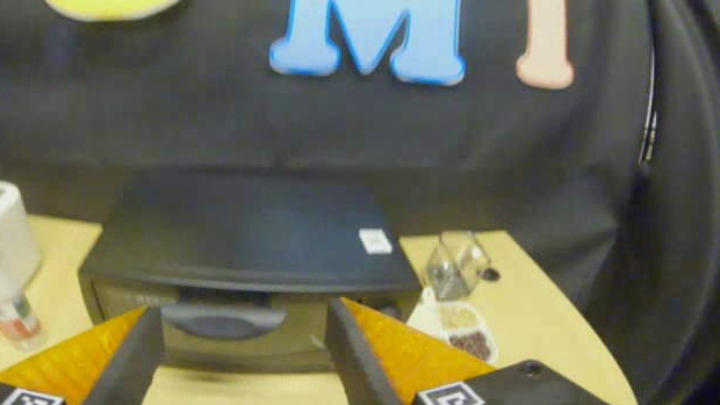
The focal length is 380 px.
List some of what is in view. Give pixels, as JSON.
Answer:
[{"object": "water bottle", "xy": [4, 296]}, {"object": "oven door", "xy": [235, 326]}, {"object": "electric oven", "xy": [244, 267]}]

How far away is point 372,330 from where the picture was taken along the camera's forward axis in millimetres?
135

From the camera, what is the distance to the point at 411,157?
749mm

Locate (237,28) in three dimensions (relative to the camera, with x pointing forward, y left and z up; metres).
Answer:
(0.527, 0.189, 0.328)

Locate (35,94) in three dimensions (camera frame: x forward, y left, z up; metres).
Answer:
(0.446, 0.570, 0.207)

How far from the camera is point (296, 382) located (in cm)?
41.8

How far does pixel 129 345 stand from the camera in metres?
0.102

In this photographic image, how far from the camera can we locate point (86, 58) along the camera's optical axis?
454 mm

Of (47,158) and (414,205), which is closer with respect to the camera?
(47,158)

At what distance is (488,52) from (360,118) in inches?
13.03

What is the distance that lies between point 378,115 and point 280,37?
242 mm

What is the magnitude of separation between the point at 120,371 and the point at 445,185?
779mm

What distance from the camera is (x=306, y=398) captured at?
0.397 meters

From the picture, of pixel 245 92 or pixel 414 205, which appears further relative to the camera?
pixel 414 205

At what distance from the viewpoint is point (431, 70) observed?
0.685 metres

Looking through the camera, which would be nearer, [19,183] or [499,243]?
[19,183]

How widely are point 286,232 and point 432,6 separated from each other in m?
0.553

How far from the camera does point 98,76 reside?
478 mm
